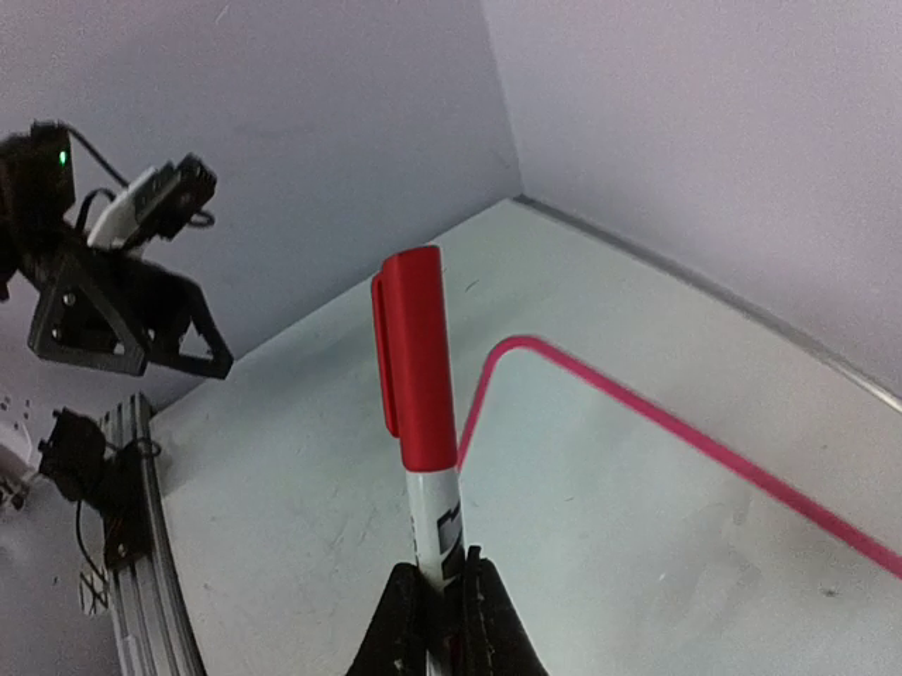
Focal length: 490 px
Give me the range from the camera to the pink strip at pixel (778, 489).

~13.6 cm

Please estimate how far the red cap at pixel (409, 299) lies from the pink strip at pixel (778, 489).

~14.7 cm

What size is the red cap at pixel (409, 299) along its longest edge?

~4.0 cm

